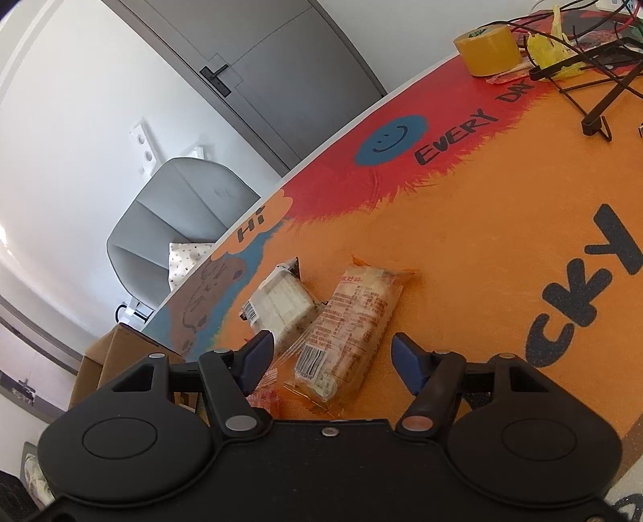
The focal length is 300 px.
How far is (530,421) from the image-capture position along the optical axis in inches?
1.93

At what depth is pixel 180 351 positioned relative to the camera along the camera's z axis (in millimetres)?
330

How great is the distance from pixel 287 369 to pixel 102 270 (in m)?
2.32

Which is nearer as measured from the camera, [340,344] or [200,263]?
[340,344]

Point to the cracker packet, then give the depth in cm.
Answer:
(354,321), 16.4 cm

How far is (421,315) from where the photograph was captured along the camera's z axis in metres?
0.17

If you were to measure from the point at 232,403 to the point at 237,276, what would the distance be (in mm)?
290

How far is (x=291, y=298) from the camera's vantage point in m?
0.21

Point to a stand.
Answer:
(595, 80)

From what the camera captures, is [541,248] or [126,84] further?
[126,84]

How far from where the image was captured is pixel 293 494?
0.04 meters

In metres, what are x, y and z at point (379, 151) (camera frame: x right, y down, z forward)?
(0.054, -0.126, 0.312)

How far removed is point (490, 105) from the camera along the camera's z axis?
0.781 ft

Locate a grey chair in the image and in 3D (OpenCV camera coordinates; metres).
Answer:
(177, 225), at (-0.462, -0.120, 0.823)

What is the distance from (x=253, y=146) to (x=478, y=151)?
1684 millimetres

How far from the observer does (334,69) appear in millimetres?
1519

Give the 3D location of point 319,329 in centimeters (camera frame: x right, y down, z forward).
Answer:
(-0.6, 3.8, 17.5)

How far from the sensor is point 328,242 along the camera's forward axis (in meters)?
0.27

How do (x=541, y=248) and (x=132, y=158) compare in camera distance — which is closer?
(x=541, y=248)

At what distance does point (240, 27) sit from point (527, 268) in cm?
182.0

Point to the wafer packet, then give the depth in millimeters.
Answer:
[281, 305], 211 millimeters
